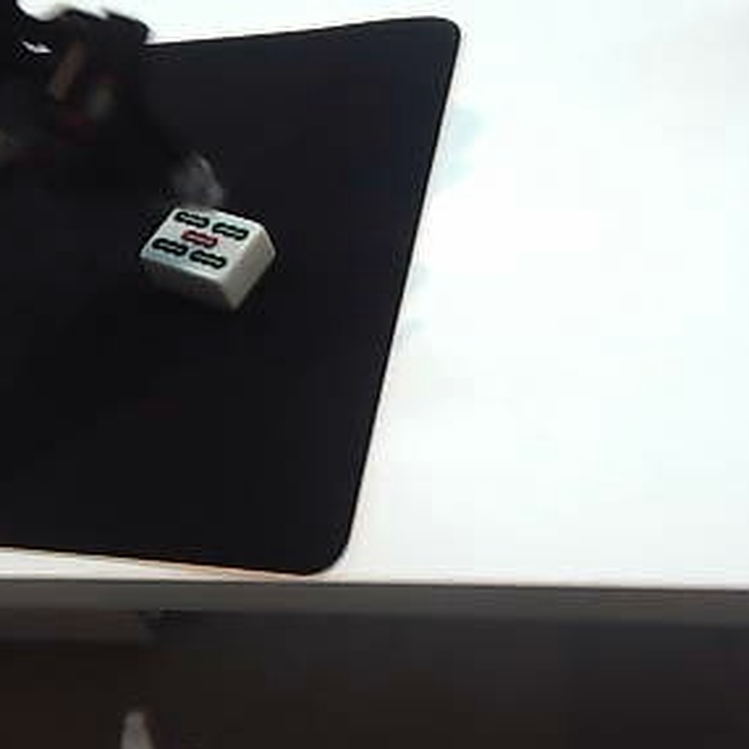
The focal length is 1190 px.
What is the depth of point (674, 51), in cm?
50.3
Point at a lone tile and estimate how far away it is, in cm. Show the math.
Position in the image: (208, 255)
Edge pixels: (152, 233), (262, 275)
Size in the image = sqrt((262 - 152)^2 + (275 - 233)^2) = 118 px
Physical size: about 5.0 cm
Distance = focal length * physical size / size in the image = 1190 * 5.0 / 118 = 50.4 cm
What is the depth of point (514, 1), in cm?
55.4
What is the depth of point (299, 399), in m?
0.440
